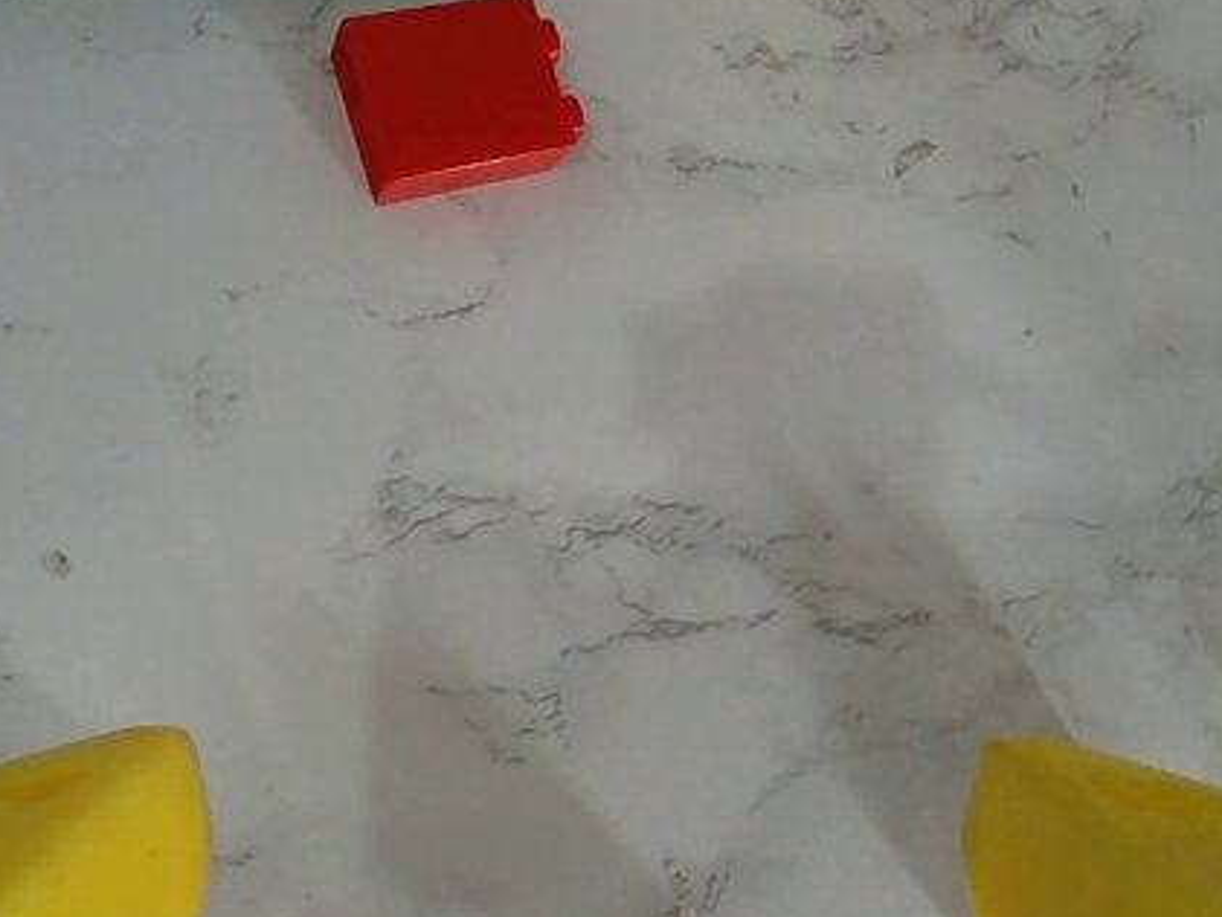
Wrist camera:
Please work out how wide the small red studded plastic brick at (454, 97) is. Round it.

0.04 metres.

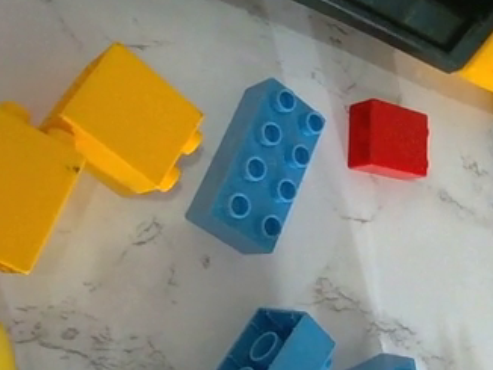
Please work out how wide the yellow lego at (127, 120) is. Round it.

0.04 metres.

